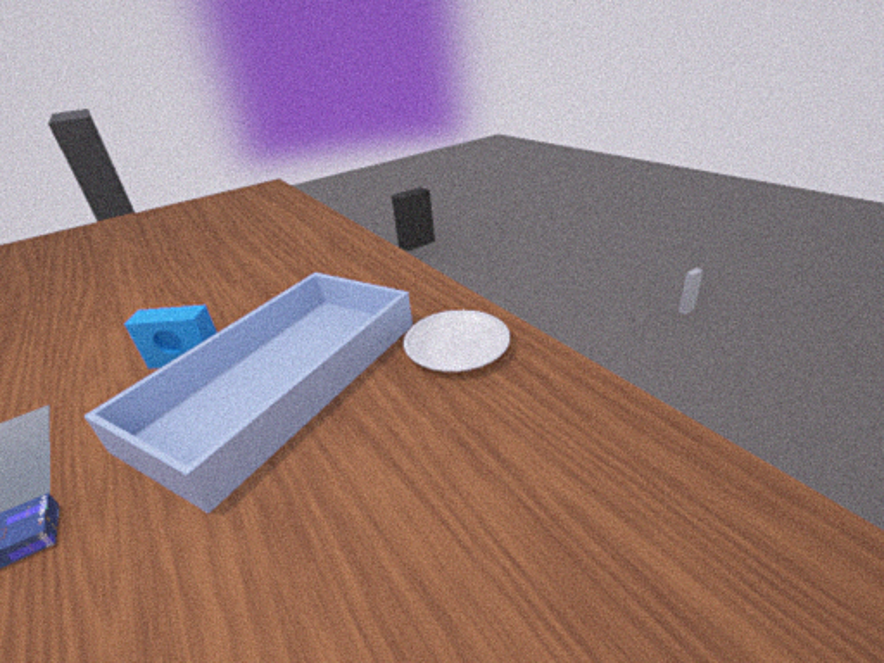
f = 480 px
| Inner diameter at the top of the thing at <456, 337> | 5.3 inches |
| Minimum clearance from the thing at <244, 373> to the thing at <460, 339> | 0.8 inches |
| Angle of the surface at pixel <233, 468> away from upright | 0° |
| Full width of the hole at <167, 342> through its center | 1.5 inches |
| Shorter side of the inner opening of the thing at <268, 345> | 6.6 inches |
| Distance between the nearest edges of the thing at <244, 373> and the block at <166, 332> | 1.1 inches |
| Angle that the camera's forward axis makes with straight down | 57° |
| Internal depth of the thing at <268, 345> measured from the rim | 1.9 inches |
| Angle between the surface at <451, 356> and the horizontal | 1° |
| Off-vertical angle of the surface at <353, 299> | 1° |
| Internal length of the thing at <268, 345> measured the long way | 13.8 inches |
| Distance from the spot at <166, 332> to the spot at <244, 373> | 5.2 inches |
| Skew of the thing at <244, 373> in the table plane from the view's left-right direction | 60° |
